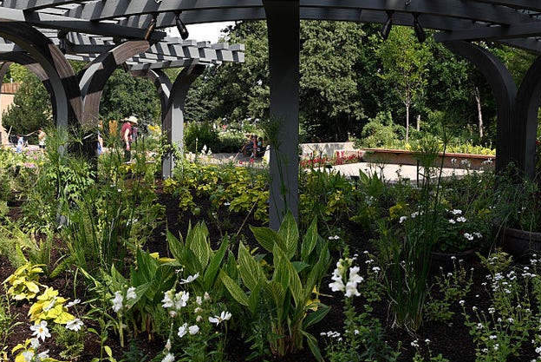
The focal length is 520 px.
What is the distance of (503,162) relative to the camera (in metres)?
5.46

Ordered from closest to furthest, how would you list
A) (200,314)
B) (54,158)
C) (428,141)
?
1. (200,314)
2. (428,141)
3. (54,158)

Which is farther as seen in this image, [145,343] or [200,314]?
[145,343]

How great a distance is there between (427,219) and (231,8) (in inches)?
125

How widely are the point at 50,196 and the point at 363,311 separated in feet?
9.80

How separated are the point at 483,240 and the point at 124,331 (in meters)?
2.77

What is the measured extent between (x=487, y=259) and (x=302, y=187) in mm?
2500

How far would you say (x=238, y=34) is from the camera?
2460cm

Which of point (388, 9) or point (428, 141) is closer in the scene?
point (428, 141)

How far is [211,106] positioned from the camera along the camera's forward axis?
27226mm

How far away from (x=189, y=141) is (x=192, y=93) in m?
14.0

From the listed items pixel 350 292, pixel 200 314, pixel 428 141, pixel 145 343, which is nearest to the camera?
pixel 350 292

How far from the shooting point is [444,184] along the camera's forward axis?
544 centimetres

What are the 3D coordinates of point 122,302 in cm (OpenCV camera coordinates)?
(-65, 53, 241)

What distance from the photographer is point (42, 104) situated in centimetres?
2398

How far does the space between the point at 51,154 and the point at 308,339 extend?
3.05 meters

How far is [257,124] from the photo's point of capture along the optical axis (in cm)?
437

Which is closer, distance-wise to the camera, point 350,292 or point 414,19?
point 350,292

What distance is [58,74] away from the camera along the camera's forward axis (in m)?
5.67

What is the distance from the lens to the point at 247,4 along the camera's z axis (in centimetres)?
503

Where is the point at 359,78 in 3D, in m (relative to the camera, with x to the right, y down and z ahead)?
(3.82, -4.39, 22.04)

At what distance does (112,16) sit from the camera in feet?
17.9

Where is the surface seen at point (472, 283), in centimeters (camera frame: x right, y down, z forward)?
(134, 67, 338)
